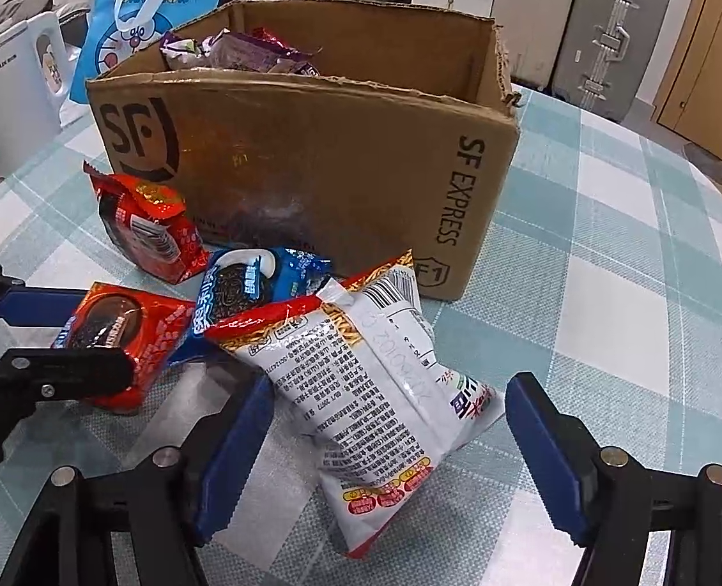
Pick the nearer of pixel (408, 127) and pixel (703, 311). pixel (408, 127)
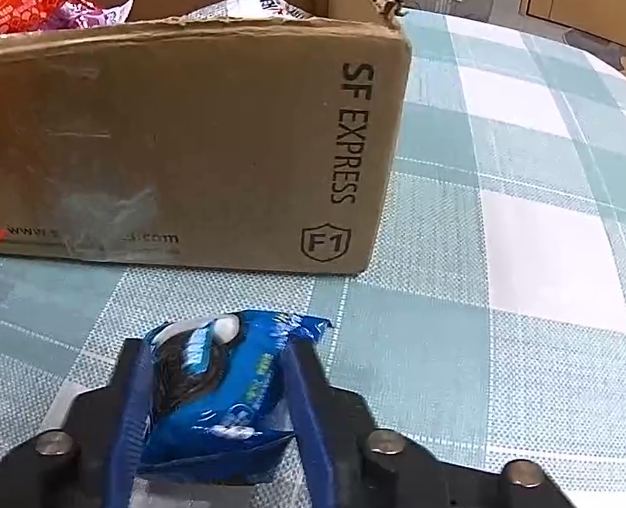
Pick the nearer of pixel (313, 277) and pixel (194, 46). pixel (194, 46)
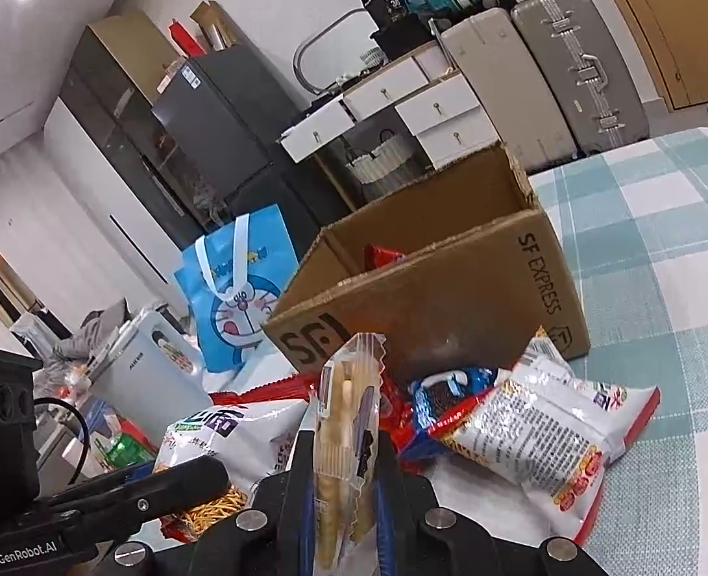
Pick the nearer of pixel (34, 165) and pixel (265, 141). pixel (265, 141)
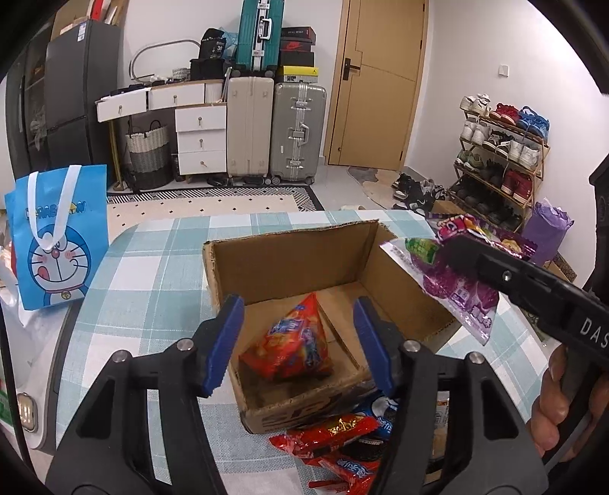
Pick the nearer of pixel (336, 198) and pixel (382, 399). pixel (382, 399)
